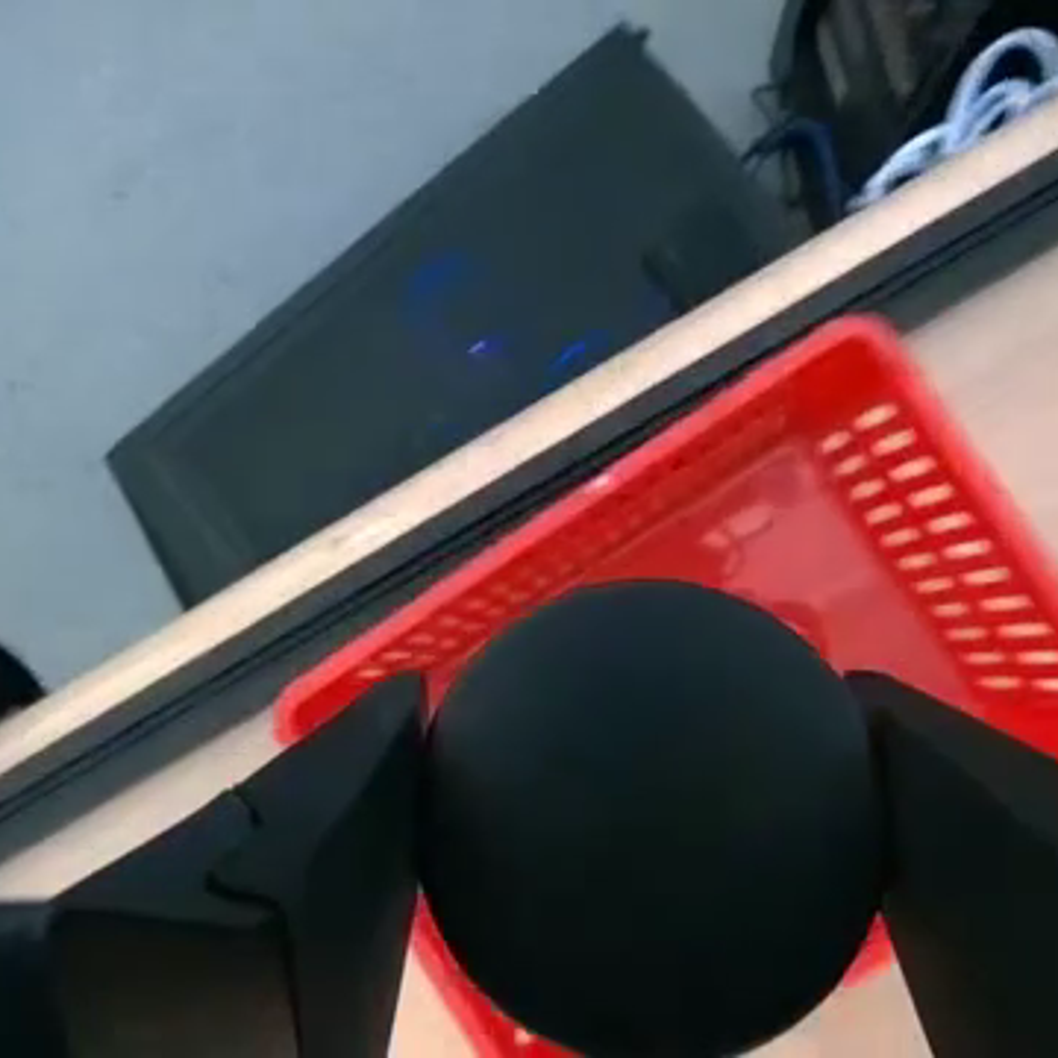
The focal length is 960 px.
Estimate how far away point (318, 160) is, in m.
1.106
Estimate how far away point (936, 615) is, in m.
0.236
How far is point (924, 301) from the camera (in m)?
0.232
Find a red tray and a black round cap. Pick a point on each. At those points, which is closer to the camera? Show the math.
Red tray: pixel (815, 501), depth: about 24.4 cm
Black round cap: pixel (650, 871), depth: about 8.6 cm
Depths: 8.6 < 24.4
Closer to the camera: black round cap
